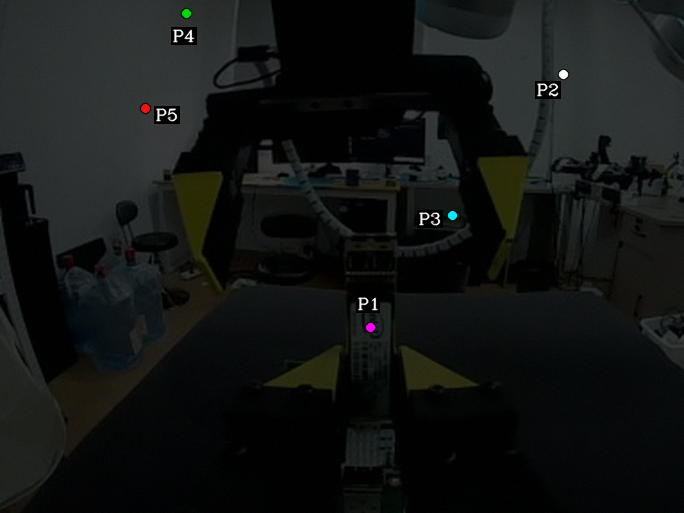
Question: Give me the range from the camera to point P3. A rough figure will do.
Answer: 2.7 m.

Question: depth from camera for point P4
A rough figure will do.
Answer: 2.5 m.

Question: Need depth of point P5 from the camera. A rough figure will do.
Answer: 2.3 m.

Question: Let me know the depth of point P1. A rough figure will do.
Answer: 0.1 m.

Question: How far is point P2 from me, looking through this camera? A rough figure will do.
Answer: 2.3 m.

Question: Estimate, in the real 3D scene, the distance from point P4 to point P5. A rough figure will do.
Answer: 1.0 m.

